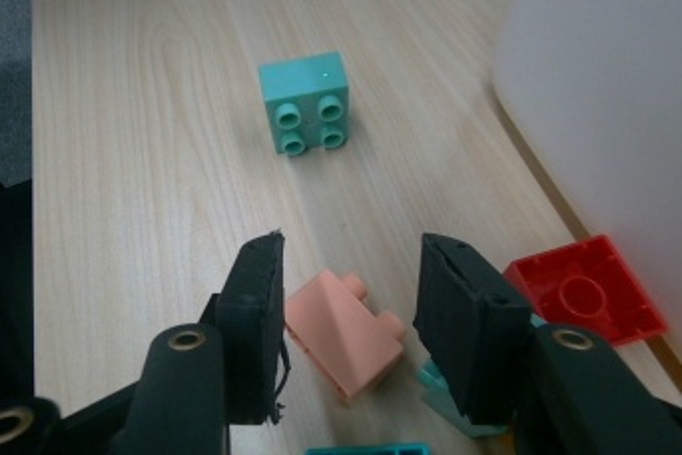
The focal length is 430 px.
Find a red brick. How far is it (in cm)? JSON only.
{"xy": [585, 290], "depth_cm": 12.8}
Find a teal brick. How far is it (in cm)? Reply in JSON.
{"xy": [306, 98], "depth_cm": 15.9}
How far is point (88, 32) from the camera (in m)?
0.230
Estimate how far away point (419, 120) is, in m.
0.187
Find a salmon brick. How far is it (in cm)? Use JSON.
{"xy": [341, 334], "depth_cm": 11.7}
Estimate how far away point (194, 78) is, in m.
0.209
